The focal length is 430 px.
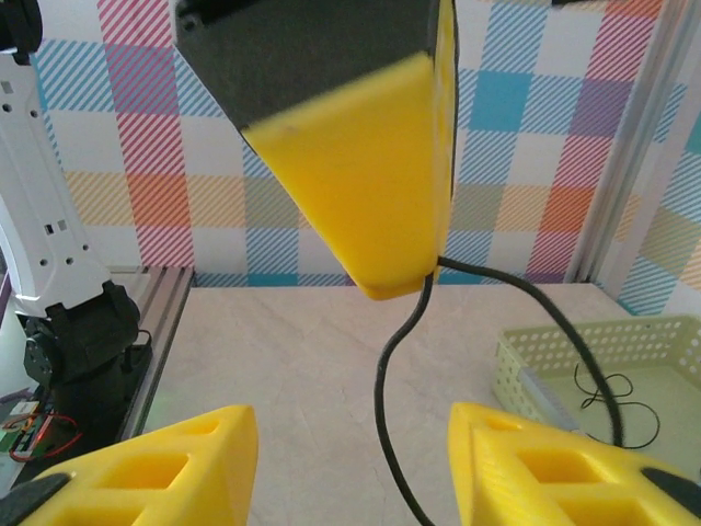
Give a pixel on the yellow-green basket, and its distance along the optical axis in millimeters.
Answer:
(548, 351), 517 millimeters

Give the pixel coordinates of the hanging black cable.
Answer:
(380, 422)

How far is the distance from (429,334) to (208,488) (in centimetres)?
56.6

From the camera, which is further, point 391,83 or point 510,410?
point 510,410

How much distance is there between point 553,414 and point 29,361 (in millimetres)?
470

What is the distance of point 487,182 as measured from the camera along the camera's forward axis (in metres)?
0.725

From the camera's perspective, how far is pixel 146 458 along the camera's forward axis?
0.232ft

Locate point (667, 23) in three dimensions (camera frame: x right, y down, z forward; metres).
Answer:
(0.474, -0.355, 0.630)

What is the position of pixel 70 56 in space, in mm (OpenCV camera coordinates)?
(-359, -272, 557)

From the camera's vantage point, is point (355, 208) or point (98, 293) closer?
point (355, 208)

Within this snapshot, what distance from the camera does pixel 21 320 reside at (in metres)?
0.365

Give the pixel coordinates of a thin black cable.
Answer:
(619, 395)

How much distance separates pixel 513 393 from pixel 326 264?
0.388 meters

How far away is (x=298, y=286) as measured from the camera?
69.6cm

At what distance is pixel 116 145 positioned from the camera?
2.027 ft

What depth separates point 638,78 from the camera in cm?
67.4

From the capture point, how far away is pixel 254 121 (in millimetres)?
76

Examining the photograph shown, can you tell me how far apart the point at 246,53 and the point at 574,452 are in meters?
0.091

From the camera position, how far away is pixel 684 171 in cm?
63.9

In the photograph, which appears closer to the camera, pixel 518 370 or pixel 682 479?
pixel 682 479
